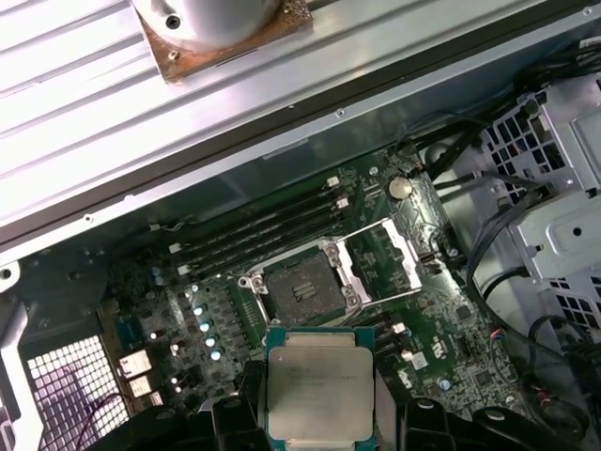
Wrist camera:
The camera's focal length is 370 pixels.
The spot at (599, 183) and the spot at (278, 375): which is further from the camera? the spot at (599, 183)
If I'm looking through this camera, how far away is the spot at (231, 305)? roughly 32.5 centimeters
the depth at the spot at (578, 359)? roughly 26.3 centimeters
